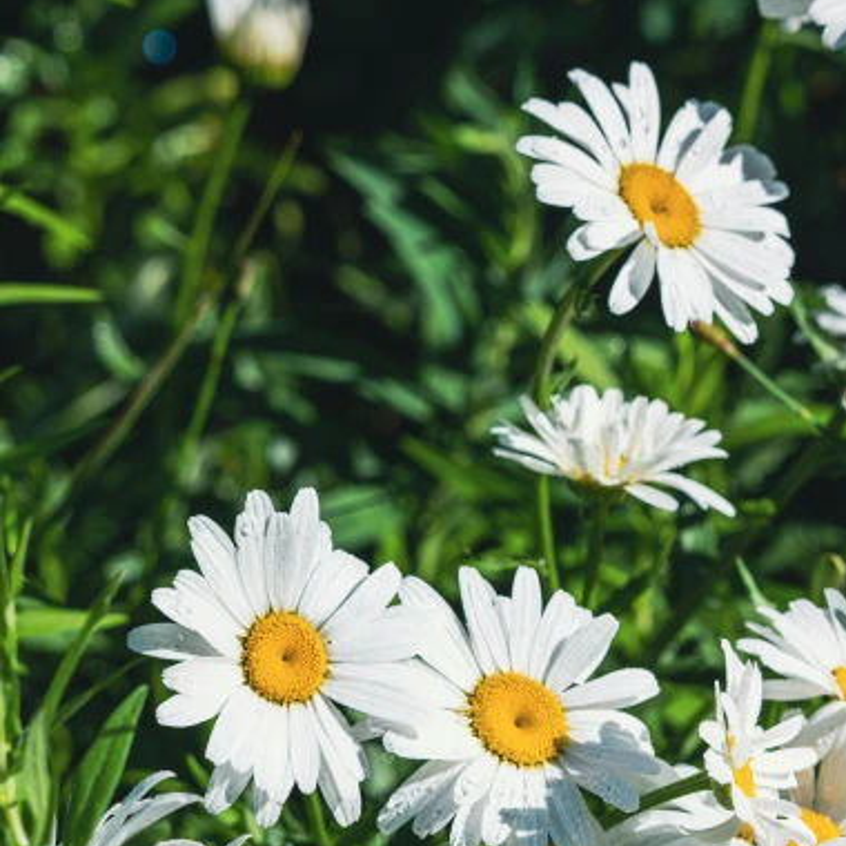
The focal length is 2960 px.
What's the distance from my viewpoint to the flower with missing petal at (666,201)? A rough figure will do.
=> It's about 21in away.
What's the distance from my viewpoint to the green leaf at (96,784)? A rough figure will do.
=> It's about 17in away.
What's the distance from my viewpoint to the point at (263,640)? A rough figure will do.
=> It's about 18in away.
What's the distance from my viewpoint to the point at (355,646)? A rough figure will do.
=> It's about 18in away.
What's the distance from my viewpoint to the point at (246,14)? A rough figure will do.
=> It's about 27in away.
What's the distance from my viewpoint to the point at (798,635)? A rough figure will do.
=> It's about 20in away.
